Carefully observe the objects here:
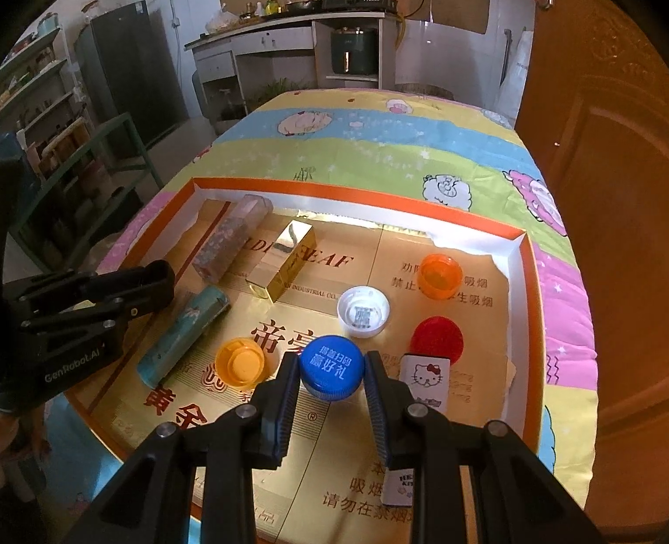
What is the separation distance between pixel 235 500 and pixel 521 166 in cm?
41.5

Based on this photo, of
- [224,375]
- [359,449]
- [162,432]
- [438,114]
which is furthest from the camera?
[438,114]

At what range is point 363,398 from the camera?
134 mm

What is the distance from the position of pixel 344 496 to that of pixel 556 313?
0.196 meters

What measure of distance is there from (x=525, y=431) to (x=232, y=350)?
175 millimetres

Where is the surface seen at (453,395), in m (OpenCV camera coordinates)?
(0.068, 0.069, 0.130)

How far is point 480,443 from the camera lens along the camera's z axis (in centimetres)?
5.8

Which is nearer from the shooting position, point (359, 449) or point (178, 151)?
point (359, 449)

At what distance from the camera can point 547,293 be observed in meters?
0.167

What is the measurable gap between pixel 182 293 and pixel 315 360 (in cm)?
13.4

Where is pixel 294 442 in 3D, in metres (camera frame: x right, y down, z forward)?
(-0.021, 0.089, 0.119)

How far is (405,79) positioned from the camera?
1347 millimetres

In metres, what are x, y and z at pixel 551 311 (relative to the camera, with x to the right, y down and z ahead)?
(0.169, 0.027, 0.157)

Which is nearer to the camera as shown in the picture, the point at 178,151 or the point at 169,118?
the point at 178,151

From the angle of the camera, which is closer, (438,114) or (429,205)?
(429,205)

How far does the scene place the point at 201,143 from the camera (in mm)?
1626

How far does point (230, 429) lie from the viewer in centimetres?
6.3

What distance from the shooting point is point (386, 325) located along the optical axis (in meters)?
0.160

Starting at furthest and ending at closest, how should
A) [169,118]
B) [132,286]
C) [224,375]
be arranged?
[169,118]
[132,286]
[224,375]

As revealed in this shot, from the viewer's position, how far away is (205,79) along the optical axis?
1.247 metres

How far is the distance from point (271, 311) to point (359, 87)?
144.5 centimetres

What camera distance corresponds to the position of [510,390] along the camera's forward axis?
0.125 meters

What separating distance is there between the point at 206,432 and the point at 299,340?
0.313 feet
